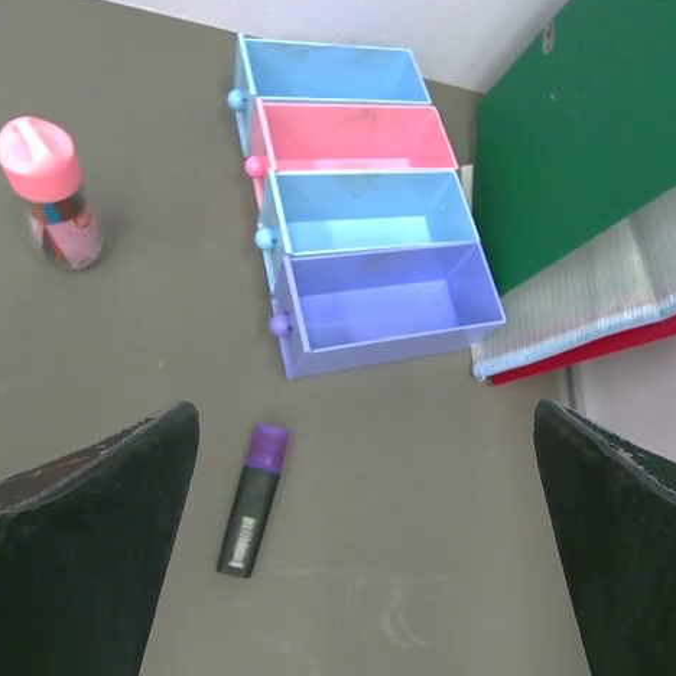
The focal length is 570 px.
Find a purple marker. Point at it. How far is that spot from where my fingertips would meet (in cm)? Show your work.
Where the fingertips would meet: at (364, 411), depth ~ 14.9 cm
Purple marker: at (265, 460), depth ~ 41.0 cm
Ahead = object depth - fingertip depth = 41.0 - 14.9 = 26.1 cm
Right of the fingertips ~ -7.8 cm
Down from the fingertips ~ 7.1 cm
Total distance = sqrt(ahead**2 + right**2 + down**2) = sqrt(26.1**2 + (-7.8)**2 + 7.1**2) = 28.2 cm
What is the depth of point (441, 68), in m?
0.634
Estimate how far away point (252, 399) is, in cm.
44.2
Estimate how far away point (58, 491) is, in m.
0.085
